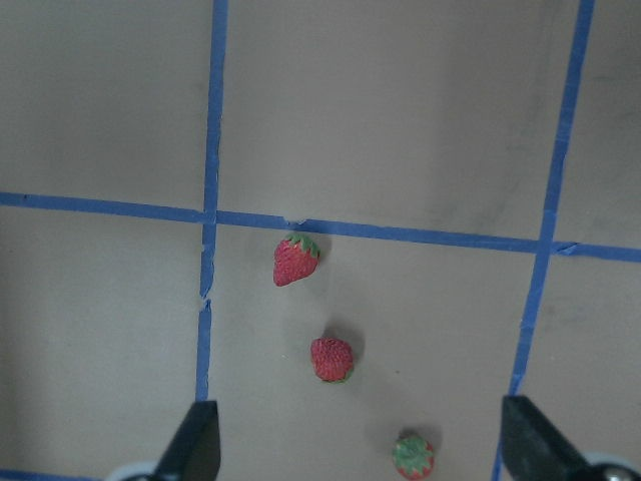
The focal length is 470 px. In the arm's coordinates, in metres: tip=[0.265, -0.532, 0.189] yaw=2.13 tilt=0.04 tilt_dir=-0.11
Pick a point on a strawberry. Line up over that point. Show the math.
Strawberry: pixel (296, 255)
Going straight down, the gripper lands at: (347, 284)
Error right in the picture: about -0.034 m
Error up in the picture: about 0.028 m
Picture right, in the arm's axes = (cos(yaw), sin(yaw)) = (cos(2.13), sin(2.13)) = (-0.531, 0.848)
Picture up, in the arm's axes = (-sin(yaw), cos(yaw)) = (-0.848, -0.531)
Move = error right * picture right + error up * picture up = -0.034 * (-0.531, 0.848) + 0.028 * (-0.848, -0.531) = (-0.006, -0.044) m
New position = tip + move = (0.265, -0.532) + (-0.006, -0.044) = (0.259, -0.576) m
Distance to move = sqrt((-0.006)^2 + (-0.044)^2) = 0.044 m
Lined up to begin with (within 0.02 m)? 0.044 >= 0.02, so no
